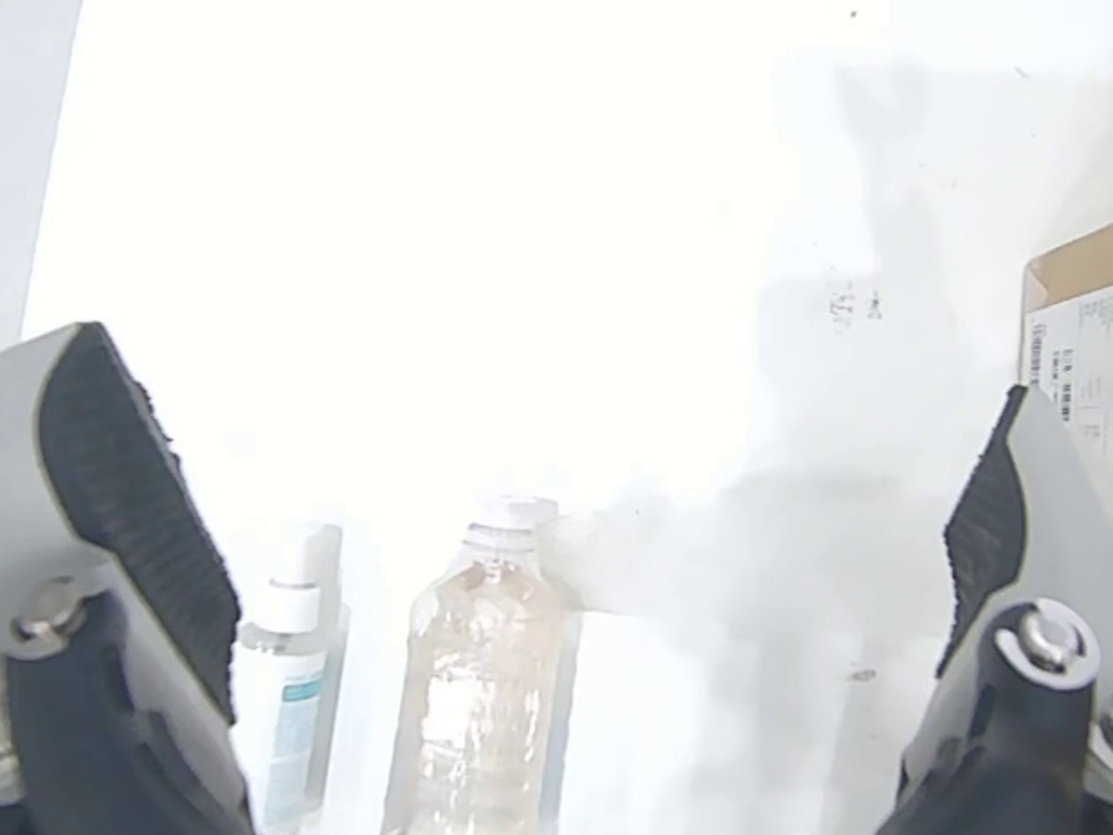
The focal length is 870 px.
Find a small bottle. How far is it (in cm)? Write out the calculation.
Location: (485, 630)
Edges: (404, 687), (551, 707)
Size in the image = sqrt((551 - 404)^2 + (707 - 687)^2) = 148 px
Physical size ≈ 6.4 cm
Distance = focal length * physical size / size in the image = 870 * 6.4 / 148 = 37.6 cm
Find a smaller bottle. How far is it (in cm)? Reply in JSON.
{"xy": [278, 643], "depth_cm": 38.2}
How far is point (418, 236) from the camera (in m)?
0.421
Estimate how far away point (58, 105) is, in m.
1.113
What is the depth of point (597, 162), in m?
0.416
